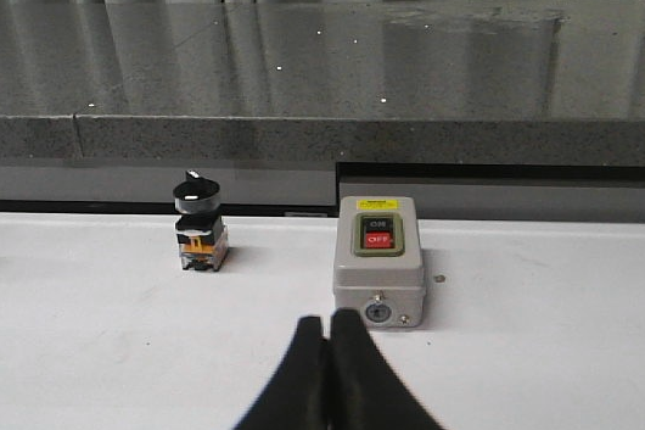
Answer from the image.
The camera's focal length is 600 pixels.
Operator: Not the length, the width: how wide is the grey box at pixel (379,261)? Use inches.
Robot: Best guess: 2.2 in.
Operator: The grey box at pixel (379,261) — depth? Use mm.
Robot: 381 mm from the camera.
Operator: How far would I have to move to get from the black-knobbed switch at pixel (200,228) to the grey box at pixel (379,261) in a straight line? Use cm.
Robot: 14.4 cm or so.
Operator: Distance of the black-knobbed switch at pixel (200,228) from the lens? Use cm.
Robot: Its depth is about 44.6 cm.
